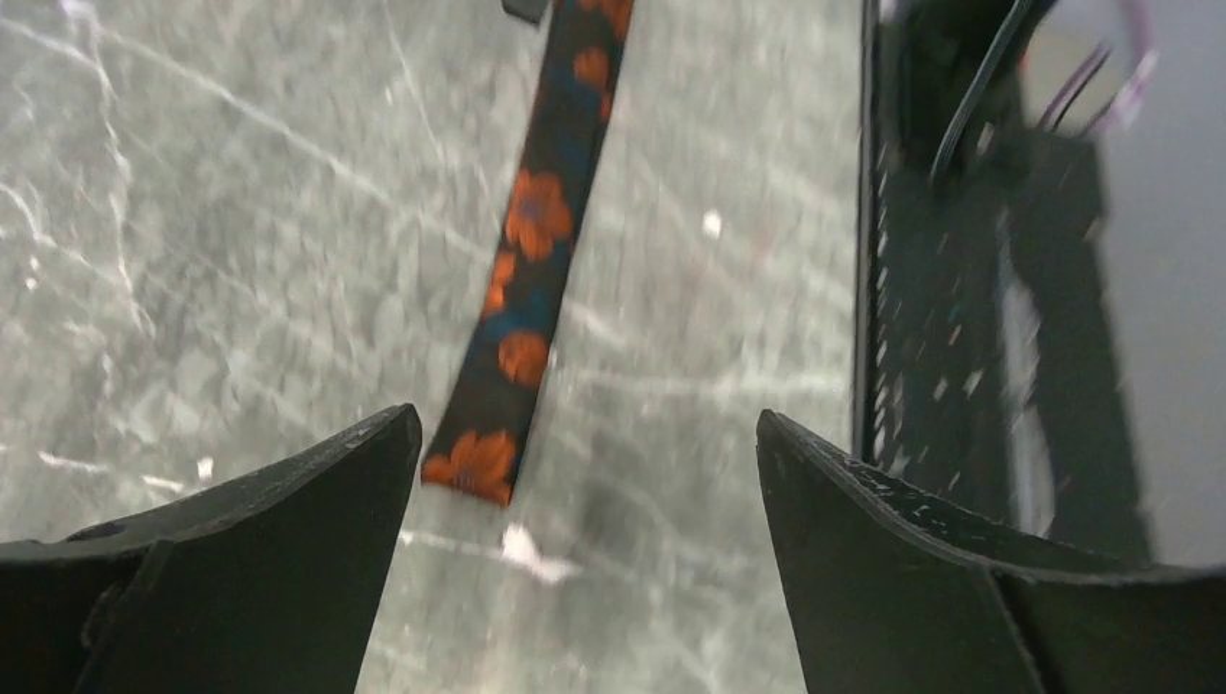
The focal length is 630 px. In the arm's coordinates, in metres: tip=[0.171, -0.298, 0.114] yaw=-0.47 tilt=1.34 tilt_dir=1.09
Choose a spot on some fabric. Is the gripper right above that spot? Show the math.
Fabric: at (474, 454)
Going straight down, the gripper lands at: (584, 515)
Gap right in the picture: about -0.041 m
Gap up in the picture: about 0.017 m
Picture right, in the arm's axes = (cos(yaw), sin(yaw)) = (cos(-0.47), sin(-0.47)) = (0.892, -0.453)
Picture up, in the arm's axes = (-sin(yaw), cos(yaw)) = (0.453, 0.892)
Move = gap right * picture right + gap up * picture up = -0.041 * (0.892, -0.453) + 0.017 * (0.453, 0.892) = (-0.029, 0.034) m
Target = tip + move = (0.171, -0.298) + (-0.029, 0.034) = (0.142, -0.264) m
Distance to move = sqrt((-0.029)^2 + 0.034^2) = 0.045 m
Lined up (within 0.02 m)? 0.045 >= 0.02, so no
